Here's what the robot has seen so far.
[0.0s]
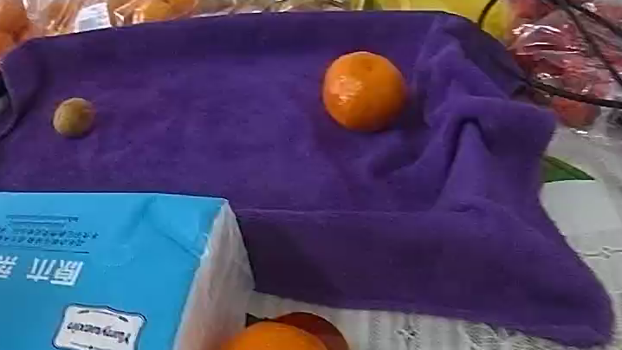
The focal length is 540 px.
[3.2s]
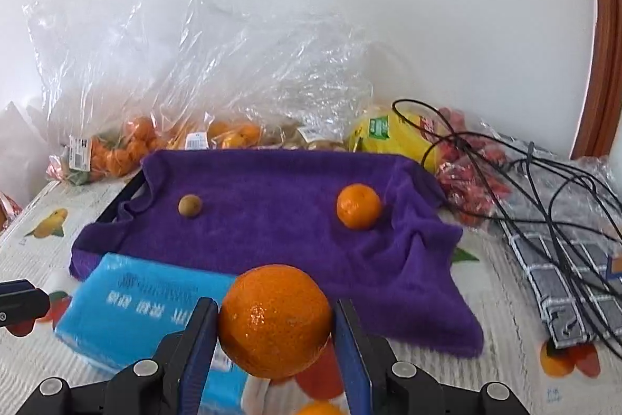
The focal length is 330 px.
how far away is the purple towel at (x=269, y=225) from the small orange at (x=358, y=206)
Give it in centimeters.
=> It comes to 9.5 cm.
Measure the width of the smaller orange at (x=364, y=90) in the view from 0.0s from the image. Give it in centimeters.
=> 4.5 cm, roughly.
